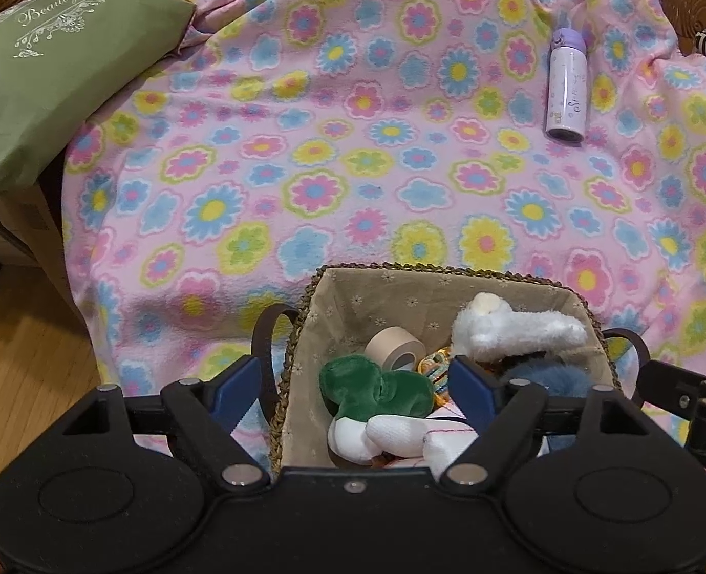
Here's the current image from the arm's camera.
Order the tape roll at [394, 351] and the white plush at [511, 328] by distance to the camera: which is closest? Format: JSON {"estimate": "white plush"}
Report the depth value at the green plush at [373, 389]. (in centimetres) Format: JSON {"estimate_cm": 27}
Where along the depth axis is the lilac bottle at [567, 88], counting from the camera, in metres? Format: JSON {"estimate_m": 0.45}
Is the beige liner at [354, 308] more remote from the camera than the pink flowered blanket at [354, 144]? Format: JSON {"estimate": false}
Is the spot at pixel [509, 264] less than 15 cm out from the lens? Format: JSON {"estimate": false}
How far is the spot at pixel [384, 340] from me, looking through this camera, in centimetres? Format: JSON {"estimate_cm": 31}
